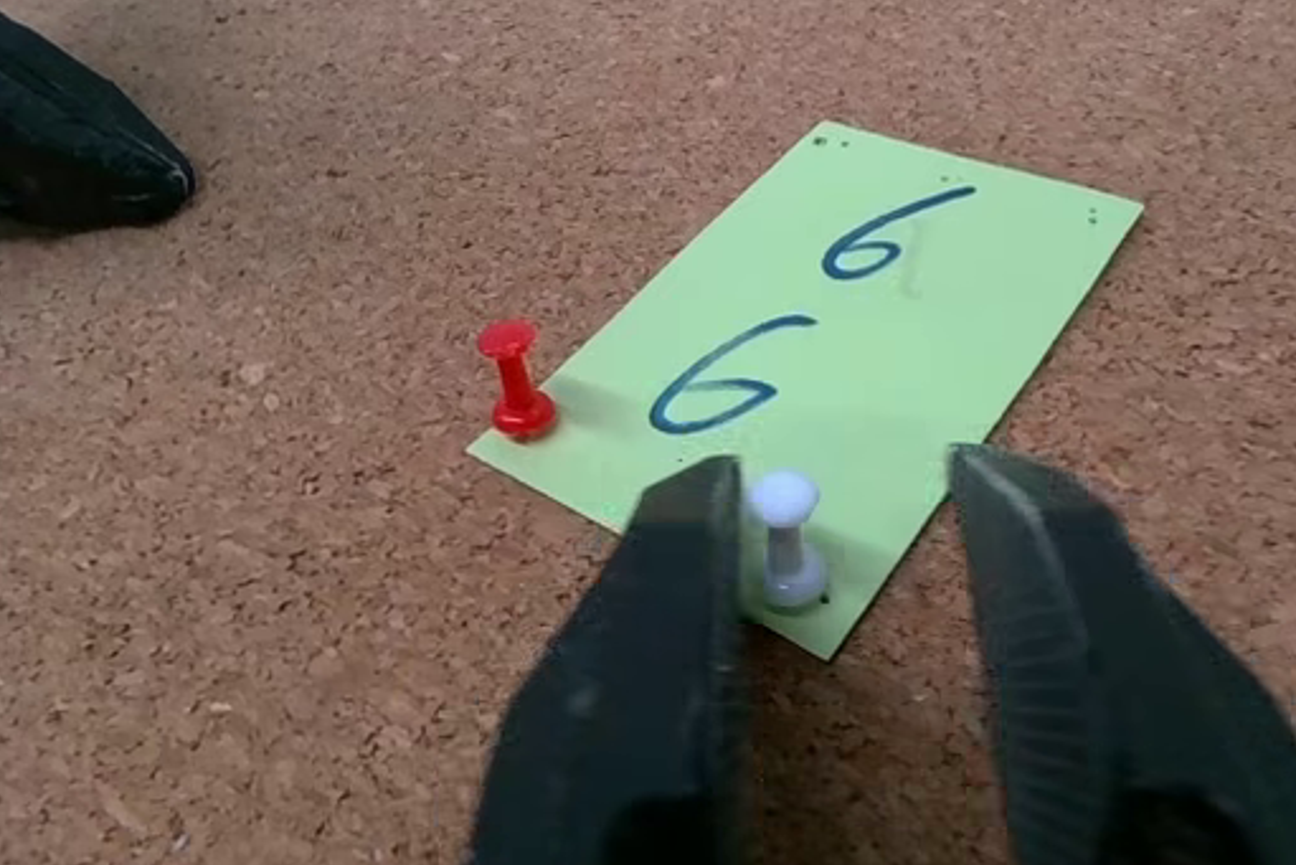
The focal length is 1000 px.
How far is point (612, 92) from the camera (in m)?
0.170
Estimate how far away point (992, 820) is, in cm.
8.8
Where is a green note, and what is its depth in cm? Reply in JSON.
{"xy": [901, 341], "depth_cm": 12.5}
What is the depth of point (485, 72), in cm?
18.0
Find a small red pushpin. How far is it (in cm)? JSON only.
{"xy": [523, 412], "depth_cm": 12.0}
